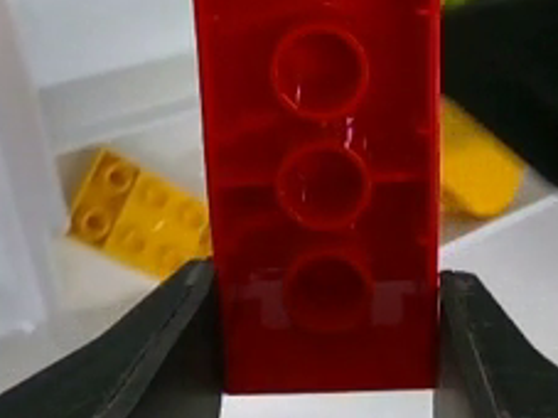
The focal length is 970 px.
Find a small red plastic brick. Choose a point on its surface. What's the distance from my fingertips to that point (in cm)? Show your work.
Where the fingertips would meet: at (317, 289), depth ≈ 14.9 cm
Small red plastic brick: at (315, 43), depth ≈ 12.3 cm
Forward = object depth - fingertip depth = 12.3 - 14.9 = -2.6 cm
Right of the fingertips ≈ 0.1 cm
Down from the fingertips ≈ -3.4 cm
Total distance = √(forward² + right² + down²) = √((-2.6)² + 0.1² + (-3.4)²) = 4.3 cm
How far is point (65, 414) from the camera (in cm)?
8.8
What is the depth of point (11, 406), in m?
0.091
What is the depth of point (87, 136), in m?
0.326
